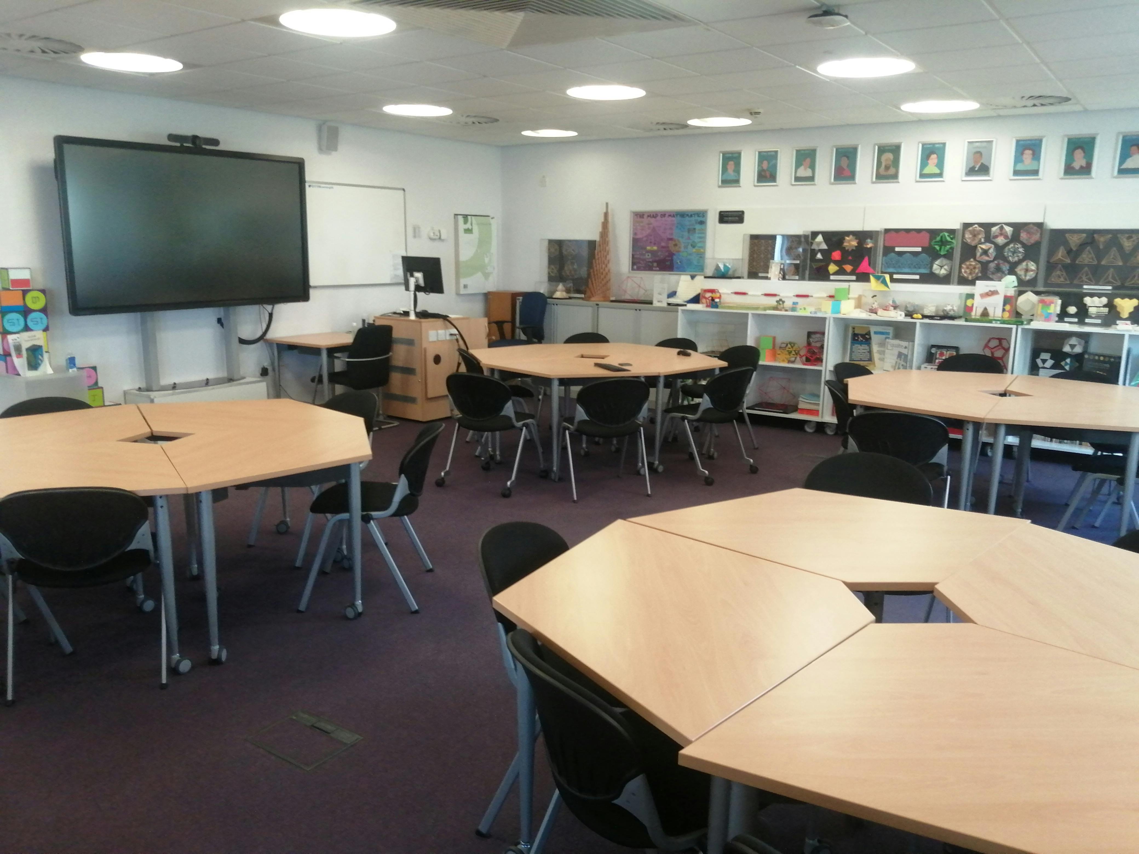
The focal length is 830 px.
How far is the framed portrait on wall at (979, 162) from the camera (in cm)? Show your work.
Edge pixels: (977, 140), (977, 180)
Real span ≈ 33.6 cm
Span in pixels = 180 - 140 = 40 px
Depth = focal length × real span / span in pixels = 830 × 33.6 / 40 = 697.2 cm
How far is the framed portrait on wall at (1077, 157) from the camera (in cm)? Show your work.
Edge pixels: (1081, 136), (1077, 177)
Real span ≈ 33.5 cm
Span in pixels = √((1081 - 1077)² + (177 - 136)²) = 41 px
Depth = focal length × real span / span in pixels = 830 × 33.5 / 41 = 678.2 cm
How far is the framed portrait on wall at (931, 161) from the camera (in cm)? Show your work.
Edge pixels: (933, 142), (930, 181)
Real span ≈ 33.5 cm
Span in pixels = √((933 - 930)² + (181 - 142)²) = 39 px
Depth = focal length × real span / span in pixels = 830 × 33.5 / 39 = 712.9 cm
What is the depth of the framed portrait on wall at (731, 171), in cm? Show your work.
Edge pixels: (730, 151), (729, 187)
Real span ≈ 35.3 cm
Span in pixels = √((730 - 729)² + (187 - 151)²) = 36 px
Depth = focal length × real span / span in pixels = 830 × 35.3 / 36 = 813.9 cm
